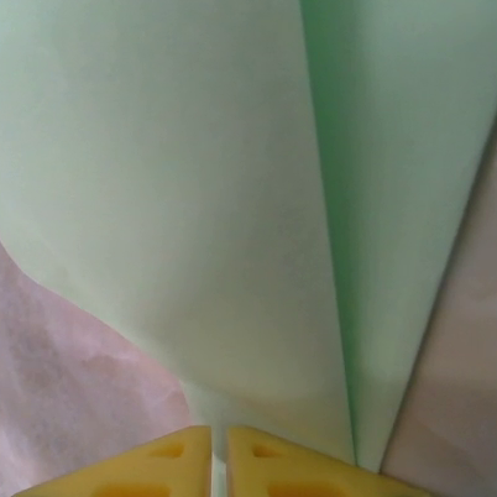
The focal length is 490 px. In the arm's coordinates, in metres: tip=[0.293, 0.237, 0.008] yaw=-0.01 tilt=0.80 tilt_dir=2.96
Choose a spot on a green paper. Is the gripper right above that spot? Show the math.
Green paper: at (412, 43)
Going straight down, the gripper lands at: (229, 443)
Offset right in the picture ~ 0.028 m
Offset up in the picture ~ 0.069 m
Picture right, in the arm's axes = (cos(yaw), sin(yaw)) = (cos(-0.01), sin(-0.01)) = (1.000, -0.010)
Picture up, in the arm's axes = (-sin(yaw), cos(yaw)) = (0.010, 1.000)
Move = offset right * picture right + offset up * picture up = 0.028 * (1.000, -0.010) + 0.069 * (0.010, 1.000) = (0.029, 0.069) m
Goal = tip + move = (0.293, 0.237) + (0.029, 0.069) = (0.322, 0.306) m
Length of the move = sqrt(0.029**2 + 0.069**2) = 0.075 m
Lined up (within 0.02 m)? 0.075 >= 0.02, so no
